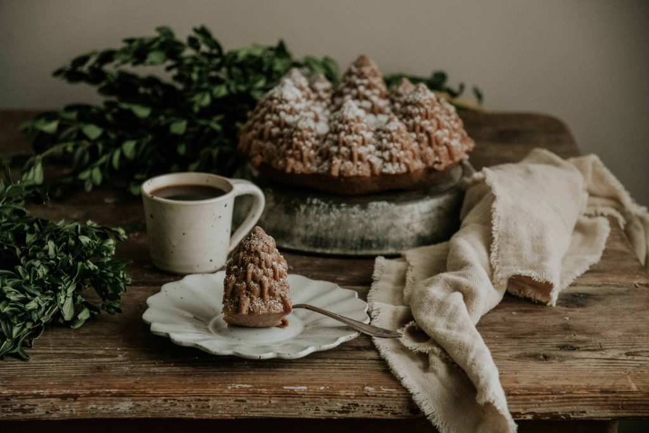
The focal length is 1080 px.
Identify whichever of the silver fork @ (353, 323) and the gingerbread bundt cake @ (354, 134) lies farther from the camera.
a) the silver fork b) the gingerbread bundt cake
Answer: b
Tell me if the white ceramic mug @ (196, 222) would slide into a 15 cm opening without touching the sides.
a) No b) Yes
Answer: b
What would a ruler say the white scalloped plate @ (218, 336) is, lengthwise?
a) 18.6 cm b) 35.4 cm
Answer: a
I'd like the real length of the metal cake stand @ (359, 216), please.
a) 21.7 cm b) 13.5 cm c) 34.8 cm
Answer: a
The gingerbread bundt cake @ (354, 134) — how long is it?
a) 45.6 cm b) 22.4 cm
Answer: b
